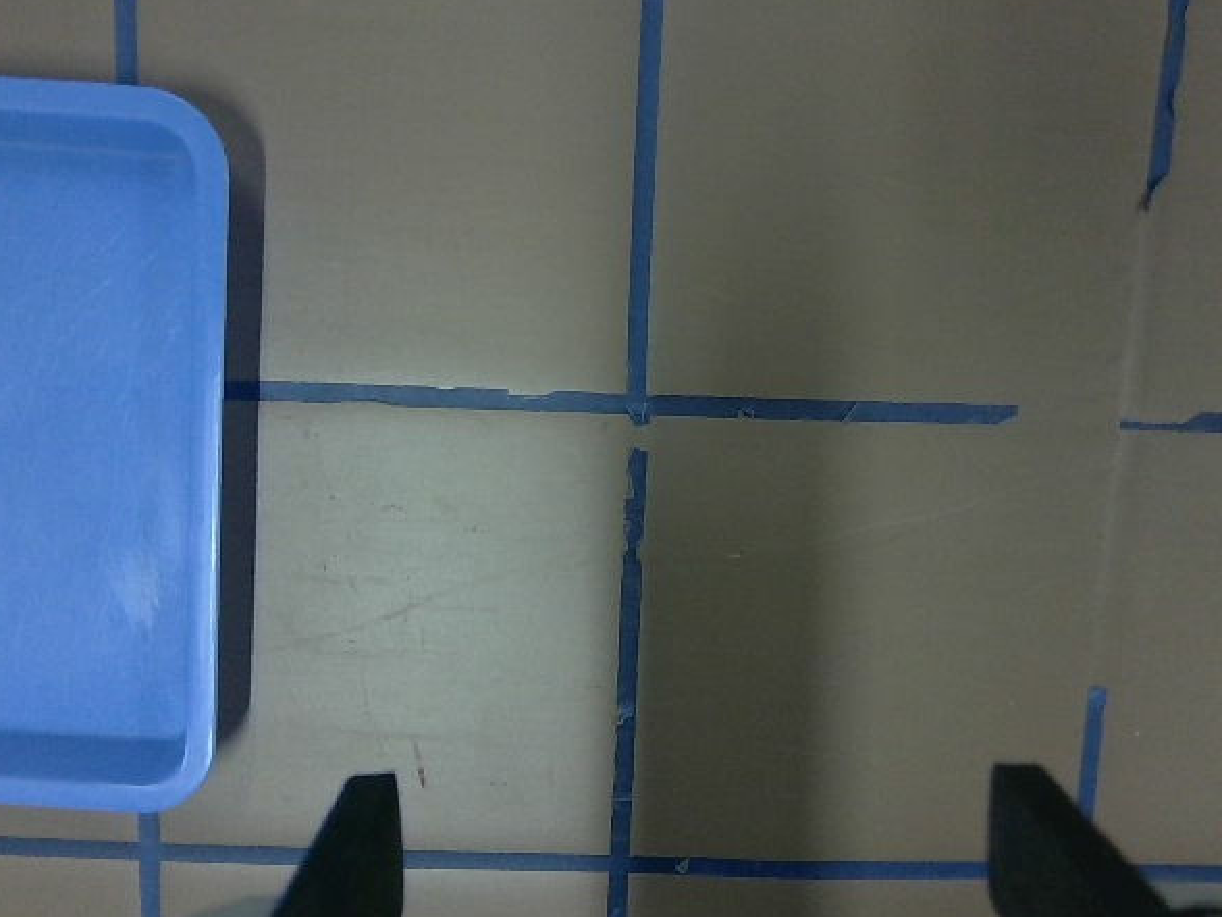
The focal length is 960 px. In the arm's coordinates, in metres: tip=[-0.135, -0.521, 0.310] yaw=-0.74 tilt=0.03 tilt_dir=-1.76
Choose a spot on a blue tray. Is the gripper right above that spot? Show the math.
Blue tray: pixel (82, 190)
Where the gripper would land: (629, 478)
Offset right in the image ≈ -0.253 m
Offset up in the image ≈ 0.139 m
Image right, in the arm's axes = (cos(yaw), sin(yaw)) = (cos(-0.74), sin(-0.74)) = (0.738, -0.674)
Image up, in the arm's axes = (-sin(yaw), cos(yaw)) = (0.674, 0.738)
Move = offset right * image right + offset up * image up = -0.253 * (0.738, -0.674) + 0.139 * (0.674, 0.738) = (-0.093, 0.273) m
New position = tip + move = (-0.135, -0.521) + (-0.093, 0.273) = (-0.228, -0.248) m
Distance to move = sqrt((-0.093)^2 + 0.273^2) = 0.288 m
Lined up (within 0.02 m)? 0.288 >= 0.02, so no
